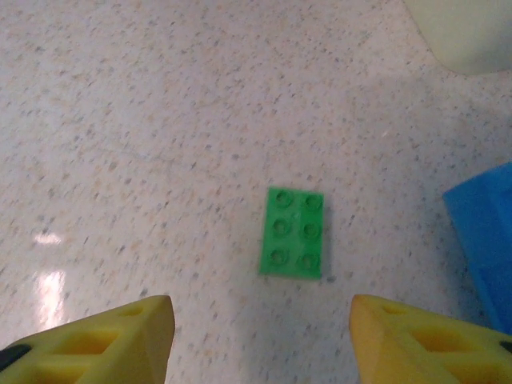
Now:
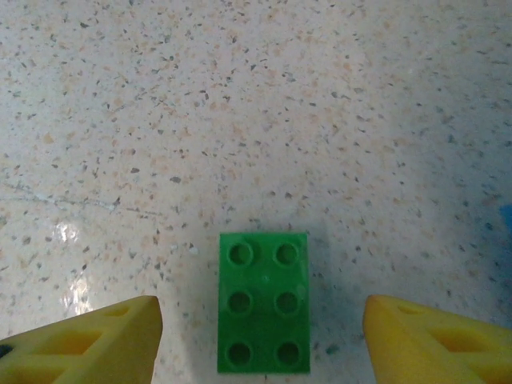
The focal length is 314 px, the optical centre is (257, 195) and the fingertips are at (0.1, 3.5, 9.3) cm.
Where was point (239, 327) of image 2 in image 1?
[279, 240]
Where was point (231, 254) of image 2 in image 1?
[277, 196]
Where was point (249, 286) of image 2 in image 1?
[287, 217]
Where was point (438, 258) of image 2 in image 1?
[405, 230]
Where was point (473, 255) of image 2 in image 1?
[427, 231]
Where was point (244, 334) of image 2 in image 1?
[281, 245]
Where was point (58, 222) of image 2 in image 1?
[151, 171]
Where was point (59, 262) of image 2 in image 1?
[149, 197]
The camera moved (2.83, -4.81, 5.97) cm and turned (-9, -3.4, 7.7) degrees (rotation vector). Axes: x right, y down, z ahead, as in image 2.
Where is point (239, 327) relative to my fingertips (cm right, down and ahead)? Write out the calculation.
In image 1: (279, 240)
Lens distortion: small
Without the rotation = (279, 240) rotated by (9, 3.4, -7.7) degrees = (300, 186)
Disparity in y = 186 - 327 = -141 px
Pixels from centre = 186 - 195 = -9 px
Depth = (focal length * move down - pixels from centre * move ahead) / disparity = (314 * (-4.81) - (-9) * 5.97) / (-141) = (-1510.34 - (-53.73)) / (-141) = -1456.61 / (-141) = 10.3 cm
Right of the camera = (x - centre x) * depth / focal length = (239 - 257) * 10.3 / 314 = -0.6 cm
Down from the camera = (y - centre y) * depth / focal length = (327 - 195) * 10.3 / 314 = 4.3 cm
From the fingertips = (right, down, depth) - fingertips = (-0.6, 4.3, 10.3) - (0.1, 3.5, 9.3) = (-0.7, 0.8, 1.0) cm
Between the fingers? maybe
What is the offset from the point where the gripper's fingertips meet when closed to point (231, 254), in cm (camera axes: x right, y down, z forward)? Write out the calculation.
In image 1: (277, 196)
Lens distortion: small
Without the rotation = (277, 196) rotated by (9, 3.4, -7.7) degrees = (293, 142)
Disparity in y = 142 - 254 = -112 px
Pixels from centre = 142 - 195 = -53 px
Depth = (focal length * move down - pixels from centre * move ahead) / disparity = (314 * (-4.81) - (-53) * 5.97) / (-112) = (-1510.34 - (-316.41)) / (-112) = -1193.93 / (-112) = 10.7 cm
Right of the camera = (x - centre x) * depth / focal length = (231 - 257) * 10.7 / 314 = -0.9 cm
Down from the camera = (y - centre y) * depth / focal length = (254 - 195) * 10.7 / 314 = 2.0 cm
From the fingertips = (right, down, depth) - fingertips = (-0.9, 2.0, 10.7) - (0.1, 3.5, 9.3) = (-1.0, -1.5, 1.4) cm
Between the fingers? no
